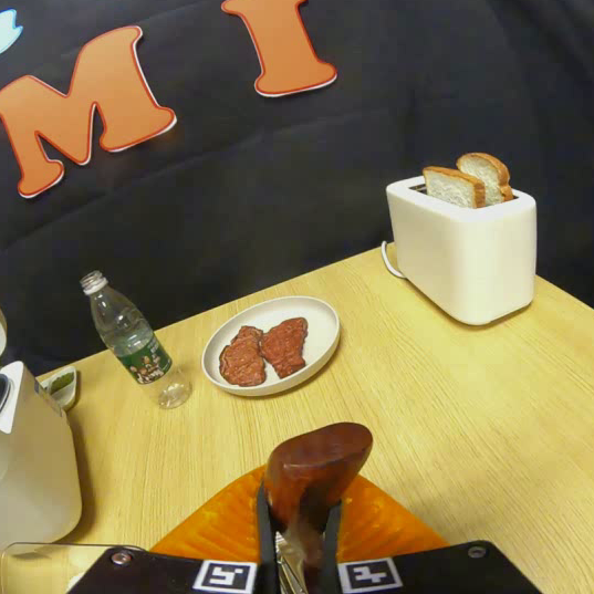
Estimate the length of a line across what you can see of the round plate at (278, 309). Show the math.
Physical size: about 20.5 cm
Edges: (209, 378), (337, 315)
Apparent size = sqrt((337 - 209)^2 + (378 - 315)^2) = 143 px
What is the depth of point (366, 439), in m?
0.096
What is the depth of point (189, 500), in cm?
30.4
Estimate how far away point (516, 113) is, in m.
0.573
